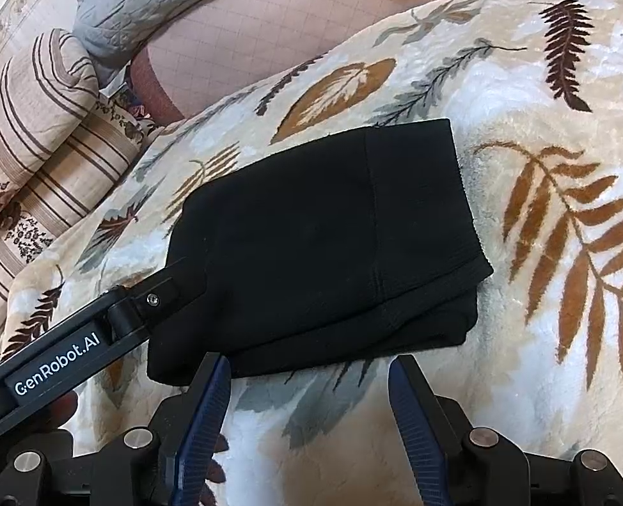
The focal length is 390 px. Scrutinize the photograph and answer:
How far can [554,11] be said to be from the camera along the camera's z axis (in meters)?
0.325

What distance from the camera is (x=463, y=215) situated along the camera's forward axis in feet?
0.589

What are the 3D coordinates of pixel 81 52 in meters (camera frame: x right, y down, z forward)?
(-0.357, -0.316, 0.480)

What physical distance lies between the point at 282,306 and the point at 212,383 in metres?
0.097

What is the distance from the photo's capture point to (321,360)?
0.202m

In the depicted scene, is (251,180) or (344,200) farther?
(251,180)

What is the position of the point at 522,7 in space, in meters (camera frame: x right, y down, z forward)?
(0.254, -0.295, 0.356)

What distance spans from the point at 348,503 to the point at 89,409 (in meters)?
0.228

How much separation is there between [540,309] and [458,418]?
0.099 metres

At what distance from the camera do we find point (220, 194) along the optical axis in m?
0.275

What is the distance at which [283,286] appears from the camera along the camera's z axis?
0.681ft

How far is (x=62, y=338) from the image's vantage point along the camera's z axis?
108 millimetres

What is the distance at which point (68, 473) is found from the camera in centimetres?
6.5

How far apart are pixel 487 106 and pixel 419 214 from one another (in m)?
0.110

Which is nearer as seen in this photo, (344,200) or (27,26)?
(344,200)

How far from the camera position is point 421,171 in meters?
0.206

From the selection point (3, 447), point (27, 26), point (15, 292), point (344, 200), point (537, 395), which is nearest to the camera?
point (3, 447)

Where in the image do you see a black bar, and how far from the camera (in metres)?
[59, 364], 0.105 metres
